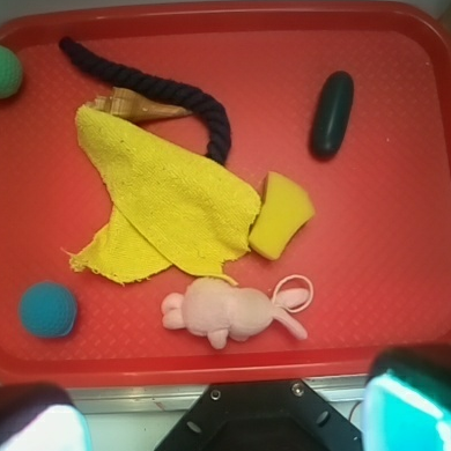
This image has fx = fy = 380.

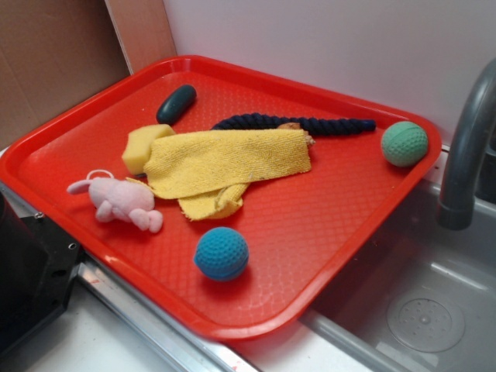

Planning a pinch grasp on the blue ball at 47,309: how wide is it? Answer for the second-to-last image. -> 3.9 cm
